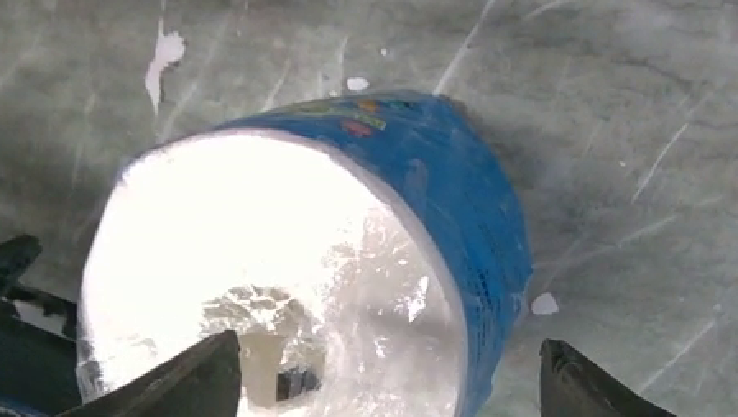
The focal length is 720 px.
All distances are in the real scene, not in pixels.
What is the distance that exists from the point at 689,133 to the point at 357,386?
5.45 inches

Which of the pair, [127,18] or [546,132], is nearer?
[546,132]

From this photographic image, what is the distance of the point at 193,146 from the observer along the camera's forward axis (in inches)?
6.89

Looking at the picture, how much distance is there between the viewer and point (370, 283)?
0.541 ft

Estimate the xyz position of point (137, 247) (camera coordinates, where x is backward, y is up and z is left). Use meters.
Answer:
(-0.186, -0.010, 0.059)

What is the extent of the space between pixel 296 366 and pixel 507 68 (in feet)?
0.419

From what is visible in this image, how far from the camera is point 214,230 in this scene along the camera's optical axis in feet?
0.578

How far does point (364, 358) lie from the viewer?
17.0 cm

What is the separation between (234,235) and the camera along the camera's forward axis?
175 mm

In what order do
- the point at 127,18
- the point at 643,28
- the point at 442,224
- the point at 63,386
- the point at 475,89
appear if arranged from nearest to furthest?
the point at 442,224 → the point at 643,28 → the point at 475,89 → the point at 127,18 → the point at 63,386

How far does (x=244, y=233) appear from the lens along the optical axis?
0.174 metres

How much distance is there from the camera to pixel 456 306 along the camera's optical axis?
162 millimetres

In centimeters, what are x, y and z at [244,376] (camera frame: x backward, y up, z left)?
(-18.5, -4.4, 3.2)

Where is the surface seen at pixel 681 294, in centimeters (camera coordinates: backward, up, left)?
(-24.1, -3.0, -10.9)

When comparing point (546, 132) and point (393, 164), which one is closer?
point (393, 164)

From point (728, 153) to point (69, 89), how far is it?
0.853 feet

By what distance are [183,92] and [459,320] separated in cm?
17.7

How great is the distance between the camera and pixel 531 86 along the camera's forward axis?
9.56 inches

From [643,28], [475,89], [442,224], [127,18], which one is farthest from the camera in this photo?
[127,18]

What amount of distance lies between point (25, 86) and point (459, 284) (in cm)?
24.0

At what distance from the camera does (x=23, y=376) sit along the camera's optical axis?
0.369m

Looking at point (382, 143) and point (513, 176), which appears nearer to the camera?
point (382, 143)

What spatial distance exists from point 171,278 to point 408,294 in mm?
63
